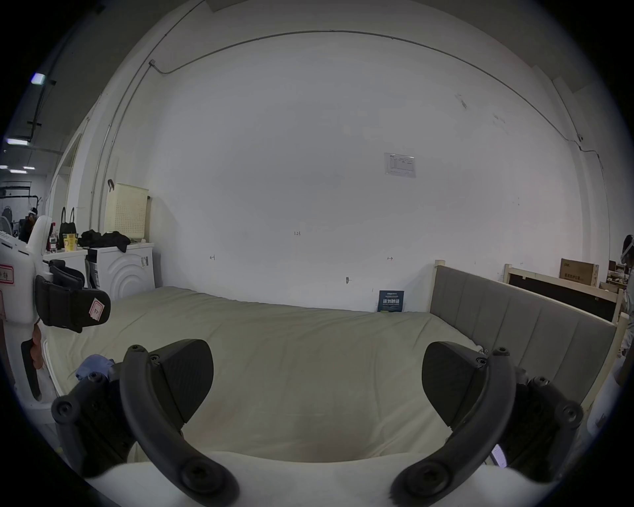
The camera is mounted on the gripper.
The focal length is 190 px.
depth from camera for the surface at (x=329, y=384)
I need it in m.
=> Approx. 0.481 m
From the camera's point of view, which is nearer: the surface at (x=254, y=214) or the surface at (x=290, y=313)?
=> The surface at (x=290, y=313)
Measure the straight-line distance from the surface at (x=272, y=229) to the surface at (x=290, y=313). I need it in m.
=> Approx. 0.545 m
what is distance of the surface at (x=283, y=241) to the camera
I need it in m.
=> Approx. 1.201 m
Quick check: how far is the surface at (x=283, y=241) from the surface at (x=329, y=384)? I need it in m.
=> Approx. 0.899 m
